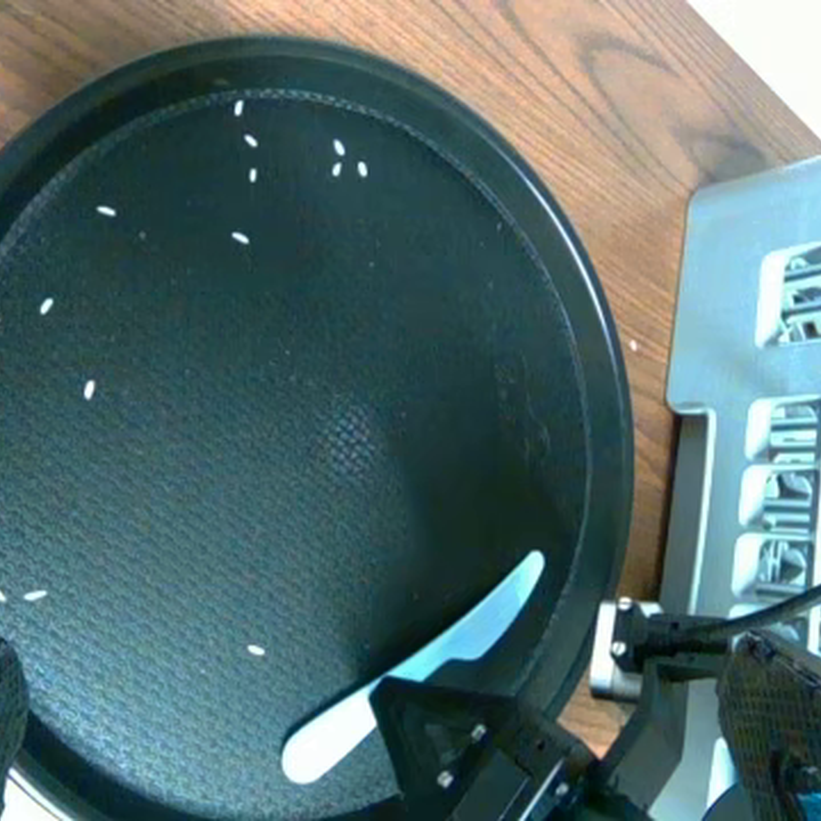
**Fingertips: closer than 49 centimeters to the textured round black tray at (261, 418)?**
yep

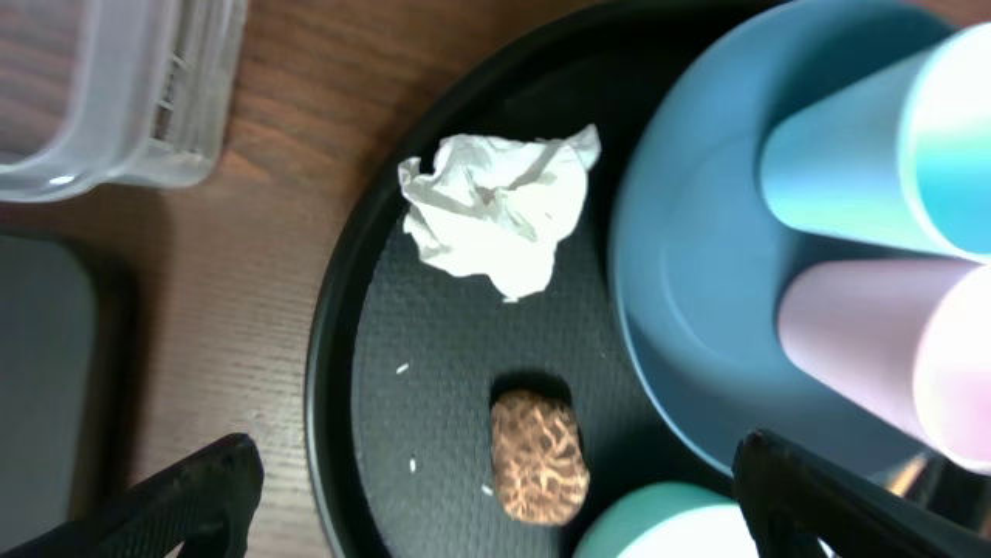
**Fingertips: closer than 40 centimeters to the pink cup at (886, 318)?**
yep

